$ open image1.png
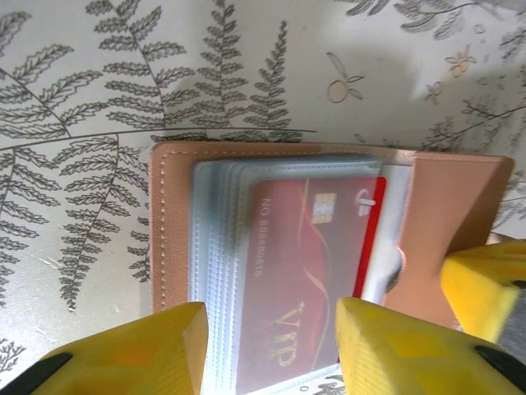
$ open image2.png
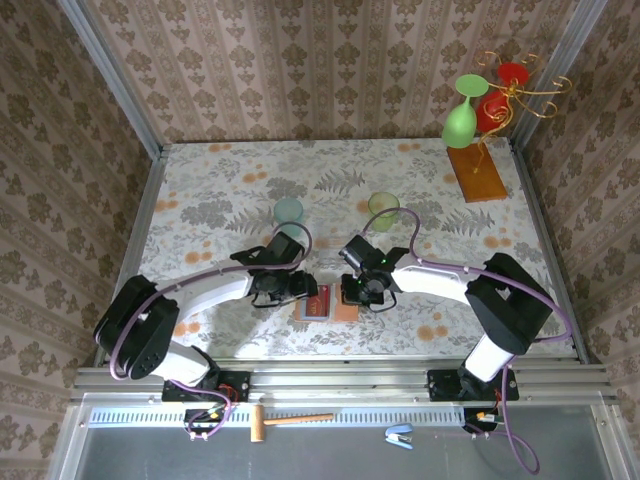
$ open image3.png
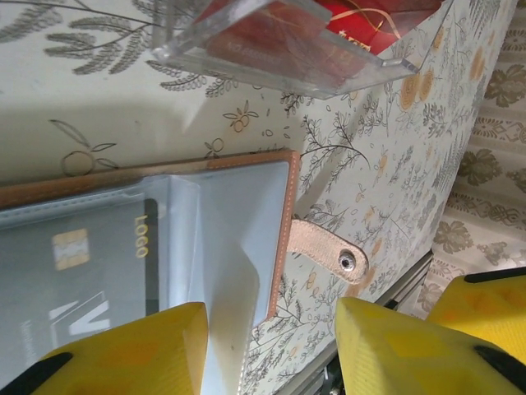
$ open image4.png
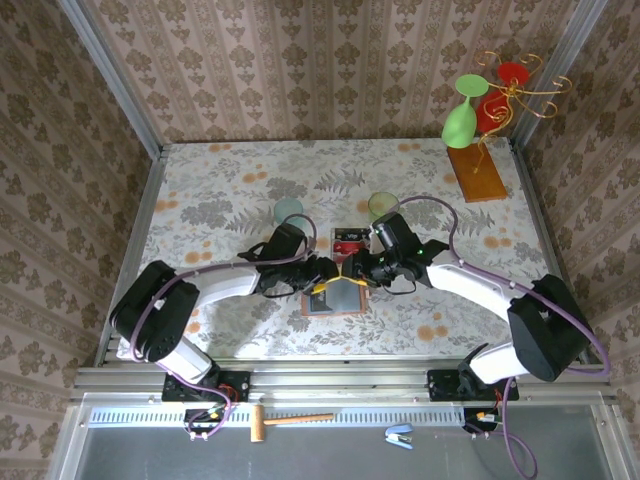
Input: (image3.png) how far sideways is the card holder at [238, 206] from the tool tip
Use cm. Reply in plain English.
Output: For the card holder at [238, 206]: 1.4 cm left.
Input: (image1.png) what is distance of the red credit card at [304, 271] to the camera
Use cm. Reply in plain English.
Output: About 11.4 cm.
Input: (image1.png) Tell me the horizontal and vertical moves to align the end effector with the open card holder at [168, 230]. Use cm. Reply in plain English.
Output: Jog 3.3 cm left and 1.7 cm up.
